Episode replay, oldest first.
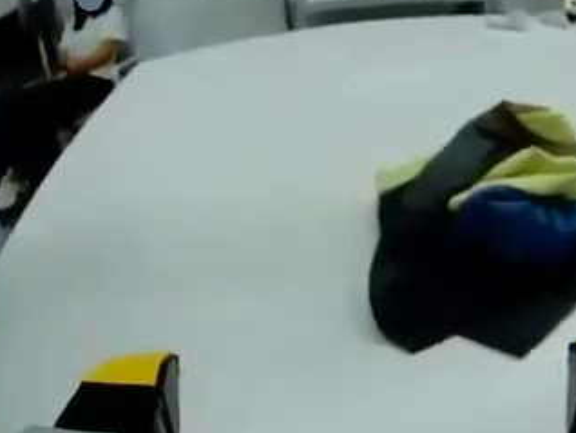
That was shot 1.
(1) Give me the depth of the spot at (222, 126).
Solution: 52.1 cm.
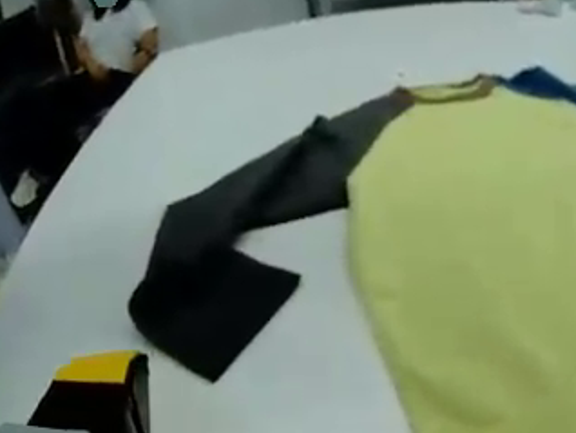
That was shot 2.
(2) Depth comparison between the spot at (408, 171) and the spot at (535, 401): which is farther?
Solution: The spot at (408, 171).
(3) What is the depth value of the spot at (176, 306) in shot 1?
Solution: 27.1 cm.
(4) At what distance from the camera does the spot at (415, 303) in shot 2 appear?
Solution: 20.9 cm.
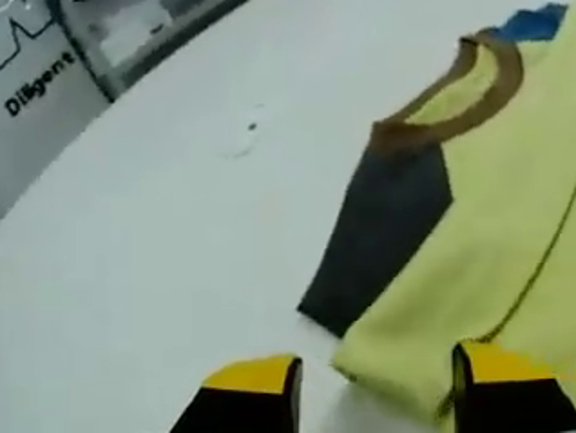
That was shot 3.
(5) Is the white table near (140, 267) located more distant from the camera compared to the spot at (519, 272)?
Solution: Yes.
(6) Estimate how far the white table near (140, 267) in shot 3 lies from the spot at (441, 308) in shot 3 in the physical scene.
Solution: 22.1 cm.
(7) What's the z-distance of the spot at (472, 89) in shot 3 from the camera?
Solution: 21.8 cm.
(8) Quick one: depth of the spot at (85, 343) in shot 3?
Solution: 24.8 cm.
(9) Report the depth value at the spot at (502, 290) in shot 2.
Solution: 19.7 cm.
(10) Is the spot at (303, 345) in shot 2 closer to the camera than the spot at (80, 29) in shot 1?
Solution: Yes.
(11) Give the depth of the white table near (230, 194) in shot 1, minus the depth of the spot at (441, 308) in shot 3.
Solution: 24.8 cm.
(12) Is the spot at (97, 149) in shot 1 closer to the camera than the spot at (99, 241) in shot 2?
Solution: No.
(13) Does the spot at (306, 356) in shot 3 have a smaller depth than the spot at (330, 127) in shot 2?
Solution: Yes.
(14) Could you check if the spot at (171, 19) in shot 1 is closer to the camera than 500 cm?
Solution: Yes.
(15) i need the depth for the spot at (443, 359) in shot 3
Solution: 12.1 cm.
